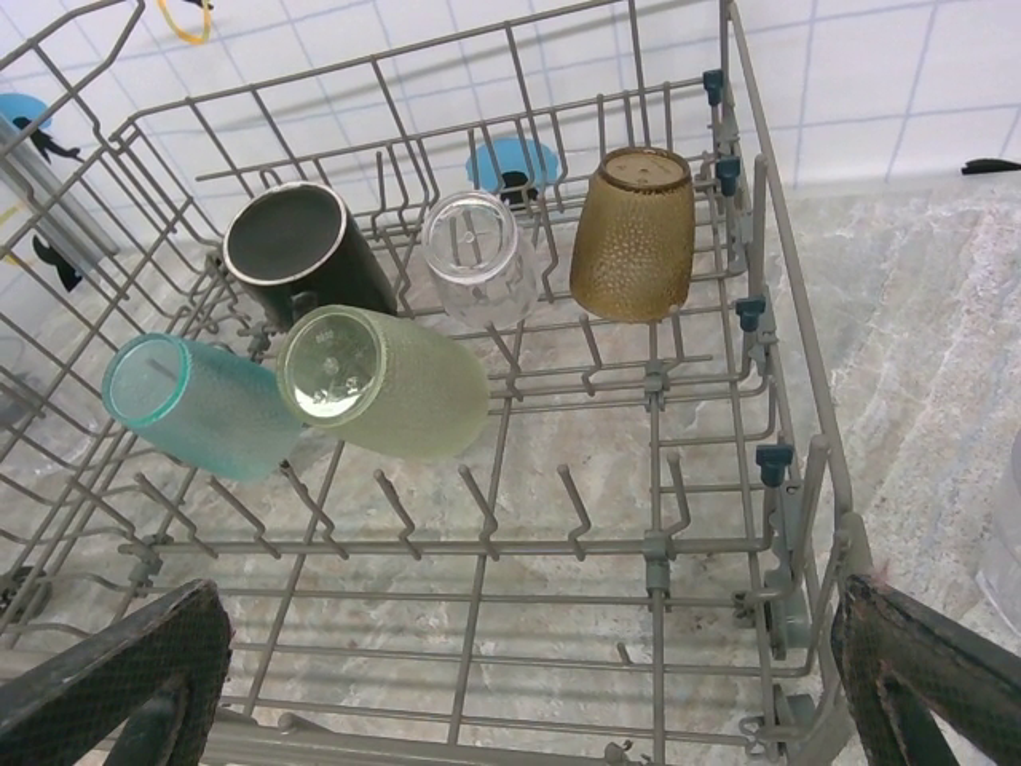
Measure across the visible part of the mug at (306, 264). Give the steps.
Real span: about 7.5 cm
Endpoints: (251, 296), (361, 235)
Span in the image = sqrt((361 - 251)^2 + (296 - 235)^2) = 126 px
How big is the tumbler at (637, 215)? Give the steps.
Real span: about 9.8 cm
Endpoints: (625, 321), (645, 147)
Span in the image = sqrt((645 - 625)^2 + (321 - 147)^2) = 175 px
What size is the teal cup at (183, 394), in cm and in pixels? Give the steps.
Real span: about 11.5 cm
Endpoints: (112, 360), (294, 448)
Span in the image = sqrt((294 - 112)^2 + (448 - 360)^2) = 202 px
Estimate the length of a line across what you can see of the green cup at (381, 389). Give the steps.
Real span: about 6.7 cm
Endpoints: (362, 448), (405, 319)
Span in the image = sqrt((405 - 362)^2 + (448 - 319)^2) = 136 px
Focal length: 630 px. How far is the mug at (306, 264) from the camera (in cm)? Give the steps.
Depth = focal length * real span / span in the image = 630 * 7.5 / 126 = 37.5 cm
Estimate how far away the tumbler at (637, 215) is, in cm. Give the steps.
Depth = focal length * real span / span in the image = 630 * 9.8 / 175 = 35.3 cm
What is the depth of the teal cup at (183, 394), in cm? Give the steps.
Depth = focal length * real span / span in the image = 630 * 11.5 / 202 = 35.9 cm
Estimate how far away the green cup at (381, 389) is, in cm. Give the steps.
Depth = focal length * real span / span in the image = 630 * 6.7 / 136 = 31.0 cm
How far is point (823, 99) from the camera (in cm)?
47.3
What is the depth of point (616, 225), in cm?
33.3
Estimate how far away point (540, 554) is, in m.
0.315
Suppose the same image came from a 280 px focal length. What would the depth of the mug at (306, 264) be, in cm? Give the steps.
Depth = focal length * real span / span in the image = 280 * 7.5 / 126 = 16.7 cm
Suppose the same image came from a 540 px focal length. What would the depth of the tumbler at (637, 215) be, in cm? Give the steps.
Depth = focal length * real span / span in the image = 540 * 9.8 / 175 = 30.2 cm
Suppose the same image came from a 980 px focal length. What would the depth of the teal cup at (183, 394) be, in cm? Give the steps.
Depth = focal length * real span / span in the image = 980 * 11.5 / 202 = 55.8 cm
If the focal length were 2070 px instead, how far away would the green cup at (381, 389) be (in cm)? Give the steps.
Depth = focal length * real span / span in the image = 2070 * 6.7 / 136 = 102.0 cm
